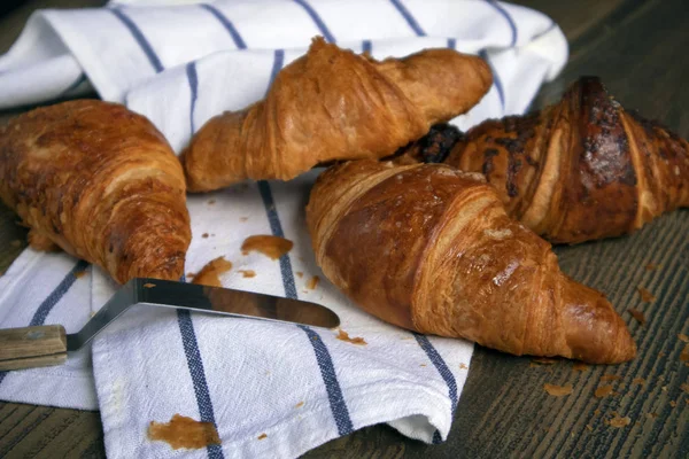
<question>Give an estimate of the distance between the bread crumb located at 184,433 and the surface at 333,226. Answer in cm.</question>
<answer>10.7 cm</answer>
<question>The bread crumb located at 184,433 or the surface at 331,184: which one is farther away from the camera?</question>
<answer>the surface at 331,184</answer>
<question>How far off is the surface at 54,343 from the golden brown croissant located at 454,264 (cm)?</question>
<answer>15.8 cm</answer>
